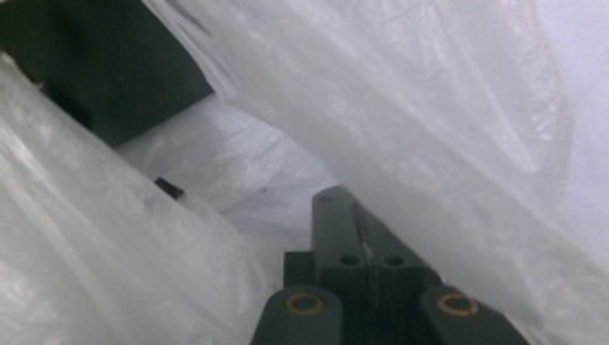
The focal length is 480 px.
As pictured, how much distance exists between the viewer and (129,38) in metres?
0.091

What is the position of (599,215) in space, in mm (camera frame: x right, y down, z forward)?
(77, 11, 125)

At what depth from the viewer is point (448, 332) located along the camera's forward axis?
0.064 metres

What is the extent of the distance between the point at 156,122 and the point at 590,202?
11.4 centimetres

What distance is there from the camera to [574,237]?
10.6cm

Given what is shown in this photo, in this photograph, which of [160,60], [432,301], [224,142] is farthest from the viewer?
[224,142]

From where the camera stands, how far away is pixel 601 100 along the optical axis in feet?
0.452

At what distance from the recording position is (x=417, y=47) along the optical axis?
0.127m

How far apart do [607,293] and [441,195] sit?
41mm

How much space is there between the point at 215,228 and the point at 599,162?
0.105 meters

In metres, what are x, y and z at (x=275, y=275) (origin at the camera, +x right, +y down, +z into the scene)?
(-0.007, 0.024, 0.110)

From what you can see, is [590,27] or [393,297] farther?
[590,27]

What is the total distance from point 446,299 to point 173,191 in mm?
73

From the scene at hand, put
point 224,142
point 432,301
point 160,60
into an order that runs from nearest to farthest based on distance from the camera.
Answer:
point 432,301
point 160,60
point 224,142

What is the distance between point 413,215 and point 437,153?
0.59 inches

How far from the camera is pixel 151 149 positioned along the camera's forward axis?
124mm

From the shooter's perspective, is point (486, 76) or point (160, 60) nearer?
point (160, 60)

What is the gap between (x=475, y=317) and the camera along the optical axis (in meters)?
0.068

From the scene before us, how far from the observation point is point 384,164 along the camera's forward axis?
11.0cm

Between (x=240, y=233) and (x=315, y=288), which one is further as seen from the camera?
(x=240, y=233)

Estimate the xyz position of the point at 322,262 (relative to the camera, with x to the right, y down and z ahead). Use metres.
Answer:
(0.003, 0.015, 0.079)

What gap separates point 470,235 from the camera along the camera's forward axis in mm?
101

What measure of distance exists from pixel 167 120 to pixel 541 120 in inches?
3.74
